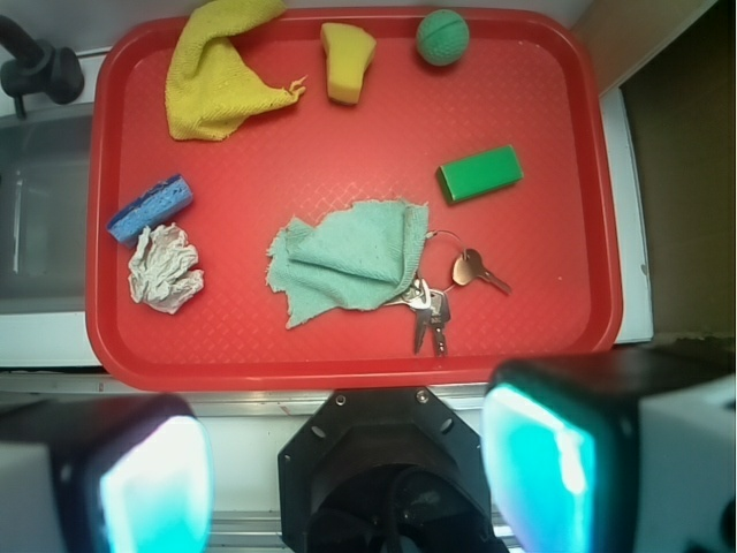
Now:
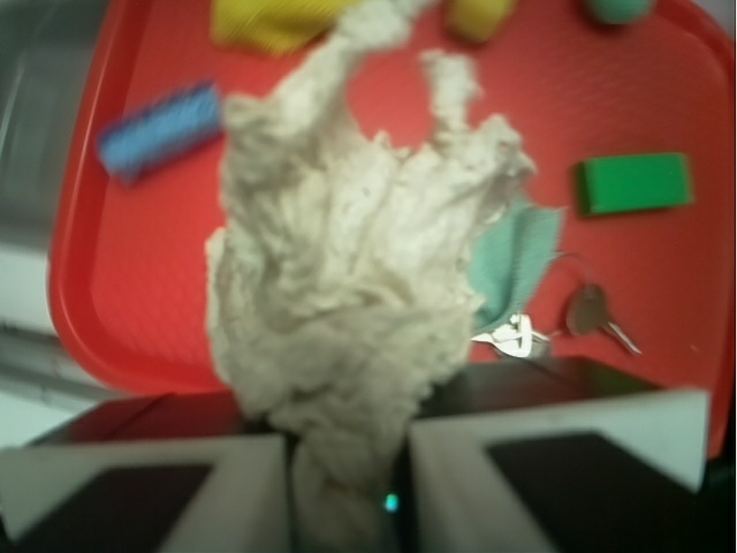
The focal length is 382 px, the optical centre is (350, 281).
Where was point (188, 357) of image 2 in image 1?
[196, 360]
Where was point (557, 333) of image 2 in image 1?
[451, 287]
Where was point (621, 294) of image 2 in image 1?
[490, 251]
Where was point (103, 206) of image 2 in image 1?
[116, 267]
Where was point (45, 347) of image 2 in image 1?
[89, 377]
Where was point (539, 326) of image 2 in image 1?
[436, 285]
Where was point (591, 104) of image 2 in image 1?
[441, 126]
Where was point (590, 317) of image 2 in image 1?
[469, 271]
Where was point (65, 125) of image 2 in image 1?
[76, 215]
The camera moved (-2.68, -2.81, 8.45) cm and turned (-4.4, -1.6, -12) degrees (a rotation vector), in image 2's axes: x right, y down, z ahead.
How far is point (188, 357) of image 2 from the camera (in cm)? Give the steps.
Same point in image 1: (196, 360)
Lens distortion: small
Without the rotation = (196, 360) rotated by (4.4, 1.6, 12) degrees = (200, 298)
Disparity in y = 298 - 357 = -59 px
Pixels from centre = 298 - 281 = 17 px
Depth = (focal length · move down - pixels from centre · move ahead) / disparity = (382 · (-2.81) - 17 · 8.45) / (-59) = (-1073.42 - 143.65) / (-59) = -1217.07 / (-59) = 20.6 cm
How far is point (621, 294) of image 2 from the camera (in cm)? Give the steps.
Same point in image 1: (490, 251)
Lens distortion: too large to triangulate
Depth ≈ 19.8 cm
